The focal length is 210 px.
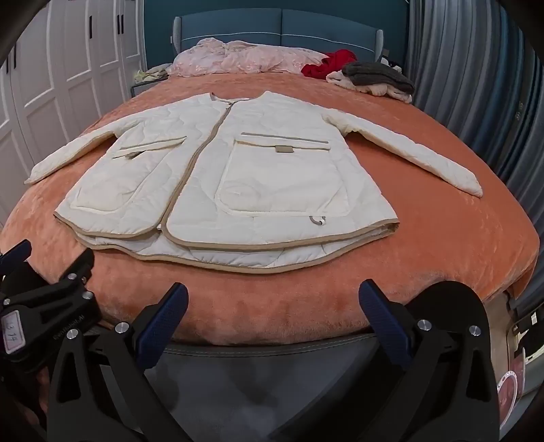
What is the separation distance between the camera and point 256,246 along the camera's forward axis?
19.3cm

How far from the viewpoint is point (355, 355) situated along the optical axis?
165mm

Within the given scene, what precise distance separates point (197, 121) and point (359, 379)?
535 mm

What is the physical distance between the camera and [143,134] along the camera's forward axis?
38.1 centimetres

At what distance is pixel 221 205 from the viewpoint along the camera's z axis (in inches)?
8.76

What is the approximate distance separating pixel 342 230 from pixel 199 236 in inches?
5.64

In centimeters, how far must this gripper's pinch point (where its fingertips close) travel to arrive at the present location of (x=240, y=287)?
7.4

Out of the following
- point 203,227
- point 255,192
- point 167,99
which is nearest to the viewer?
point 203,227

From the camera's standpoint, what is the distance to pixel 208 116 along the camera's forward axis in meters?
0.446

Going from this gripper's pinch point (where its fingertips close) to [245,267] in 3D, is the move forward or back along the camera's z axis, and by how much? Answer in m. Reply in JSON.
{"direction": "forward", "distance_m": 0.060}

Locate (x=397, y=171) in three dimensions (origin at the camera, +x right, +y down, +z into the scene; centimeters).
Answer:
(24.1, -9.4, 34.1)

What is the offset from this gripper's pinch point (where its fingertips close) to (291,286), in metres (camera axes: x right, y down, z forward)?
(0.018, 0.026, 0.065)

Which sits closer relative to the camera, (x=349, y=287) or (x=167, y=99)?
(x=349, y=287)

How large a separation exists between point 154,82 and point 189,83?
88.2cm

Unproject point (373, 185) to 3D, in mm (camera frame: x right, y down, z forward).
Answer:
(136, -47, 254)

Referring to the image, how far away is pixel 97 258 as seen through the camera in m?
0.189

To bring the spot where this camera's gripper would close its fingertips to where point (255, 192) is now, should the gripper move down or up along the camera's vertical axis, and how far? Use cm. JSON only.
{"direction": "up", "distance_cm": 6.9}

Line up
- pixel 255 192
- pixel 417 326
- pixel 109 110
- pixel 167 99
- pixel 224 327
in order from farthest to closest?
pixel 109 110 → pixel 167 99 → pixel 255 192 → pixel 224 327 → pixel 417 326

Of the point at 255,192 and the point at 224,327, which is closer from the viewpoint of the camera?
the point at 224,327

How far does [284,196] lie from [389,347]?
0.190 m

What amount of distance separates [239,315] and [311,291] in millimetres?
71

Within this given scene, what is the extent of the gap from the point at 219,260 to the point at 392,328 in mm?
155

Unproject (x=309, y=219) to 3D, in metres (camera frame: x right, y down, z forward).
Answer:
(0.039, -0.001, 0.216)

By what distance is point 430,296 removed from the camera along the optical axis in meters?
0.178

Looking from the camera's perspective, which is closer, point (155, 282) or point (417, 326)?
point (417, 326)

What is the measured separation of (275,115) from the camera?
1.417ft

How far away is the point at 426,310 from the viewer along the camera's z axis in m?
0.166
